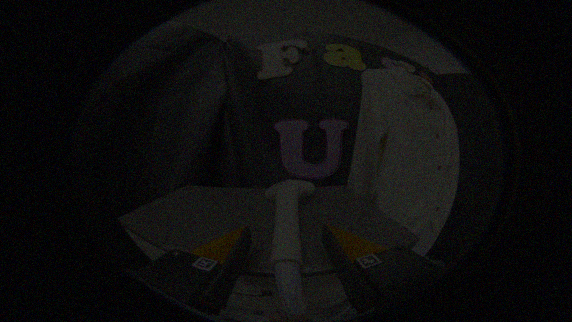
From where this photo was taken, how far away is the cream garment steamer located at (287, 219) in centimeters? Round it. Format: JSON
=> {"result_cm": 17}
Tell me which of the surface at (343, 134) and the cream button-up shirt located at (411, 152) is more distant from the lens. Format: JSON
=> {"result": "surface at (343, 134)"}
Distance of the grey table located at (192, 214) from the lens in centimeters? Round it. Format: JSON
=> {"result_cm": 22}
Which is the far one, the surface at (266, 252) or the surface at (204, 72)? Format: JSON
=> {"result": "surface at (204, 72)"}
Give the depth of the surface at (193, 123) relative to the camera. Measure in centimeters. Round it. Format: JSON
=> {"result_cm": 43}
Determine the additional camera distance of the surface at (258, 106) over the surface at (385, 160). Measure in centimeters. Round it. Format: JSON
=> {"result_cm": 34}
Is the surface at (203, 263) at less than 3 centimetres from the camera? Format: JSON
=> {"result": false}
